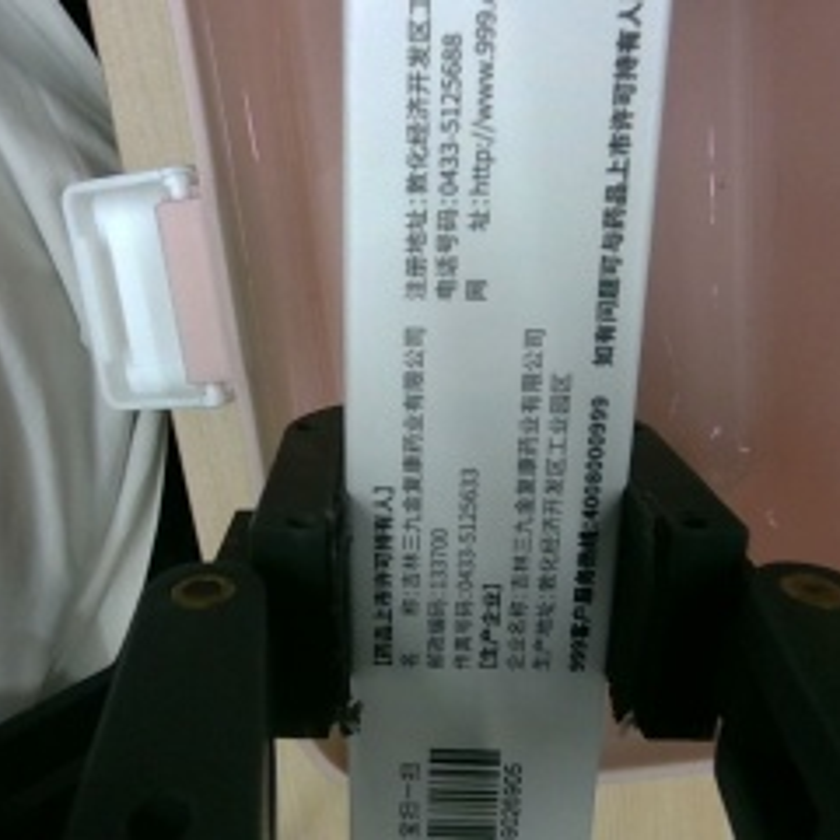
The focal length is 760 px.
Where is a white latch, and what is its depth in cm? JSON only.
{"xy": [141, 257], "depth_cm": 15.5}
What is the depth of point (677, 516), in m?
0.076
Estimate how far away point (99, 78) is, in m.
0.305
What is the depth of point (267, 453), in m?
0.143
